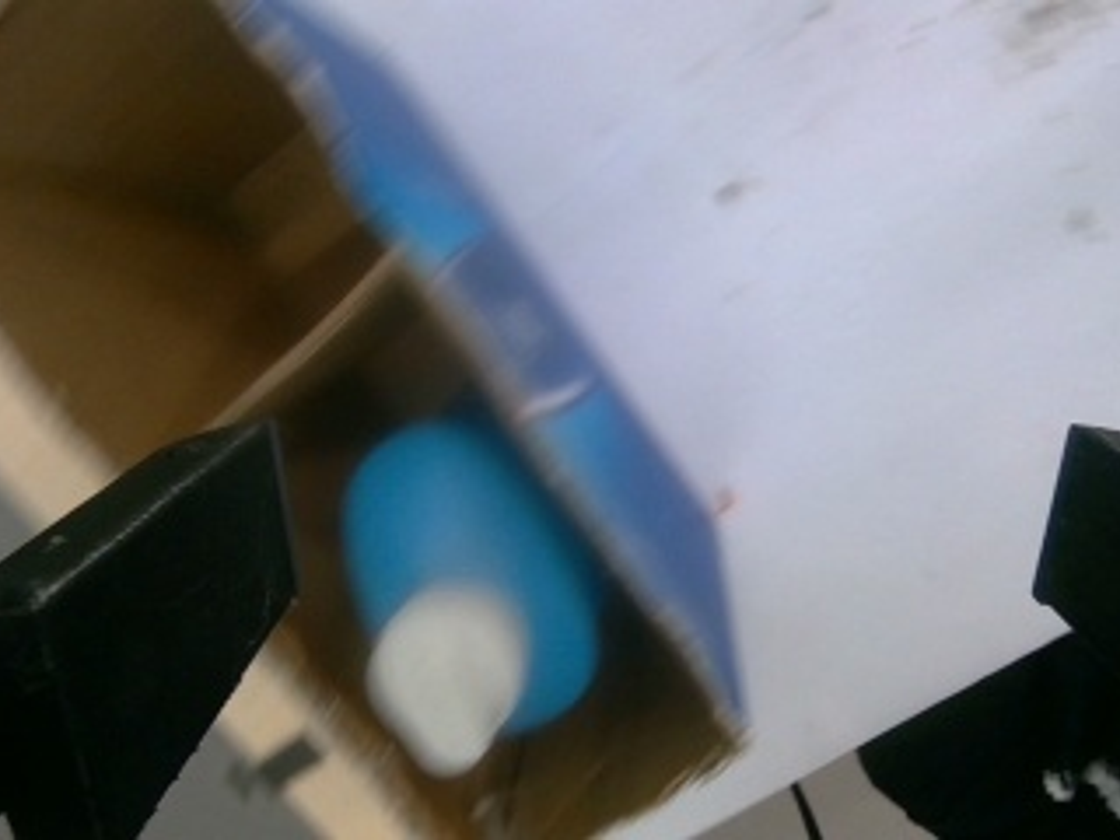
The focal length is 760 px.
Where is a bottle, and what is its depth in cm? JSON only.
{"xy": [477, 586], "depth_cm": 17.4}
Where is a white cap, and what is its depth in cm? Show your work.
Position in the image: (446, 670)
Endpoints: (409, 746), (486, 593)
Size in the image = sqrt((486 - 409)**2 + (746 - 593)**2) = 171 px
Actual size ~ 3.5 cm
Depth = focal length * actual size / size in the image = 760 * 3.5 / 171 = 15.6 cm
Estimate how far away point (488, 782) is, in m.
0.24
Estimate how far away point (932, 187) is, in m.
0.31
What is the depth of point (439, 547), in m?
0.18
